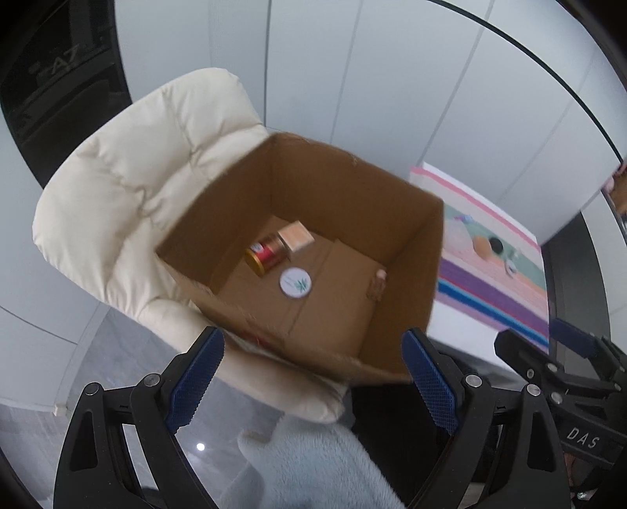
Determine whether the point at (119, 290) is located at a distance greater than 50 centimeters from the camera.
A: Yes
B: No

B

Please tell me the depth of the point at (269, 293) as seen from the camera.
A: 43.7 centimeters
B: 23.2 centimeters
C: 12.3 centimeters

A

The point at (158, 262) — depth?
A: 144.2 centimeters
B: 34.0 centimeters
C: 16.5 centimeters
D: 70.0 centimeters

B

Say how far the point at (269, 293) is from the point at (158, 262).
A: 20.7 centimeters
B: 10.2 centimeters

A

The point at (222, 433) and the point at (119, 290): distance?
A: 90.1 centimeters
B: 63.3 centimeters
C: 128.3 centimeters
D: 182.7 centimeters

B

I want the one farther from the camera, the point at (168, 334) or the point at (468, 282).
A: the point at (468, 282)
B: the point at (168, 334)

A

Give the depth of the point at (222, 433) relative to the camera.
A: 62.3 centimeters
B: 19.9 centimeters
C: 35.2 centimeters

A

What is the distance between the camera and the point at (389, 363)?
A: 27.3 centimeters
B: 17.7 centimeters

A

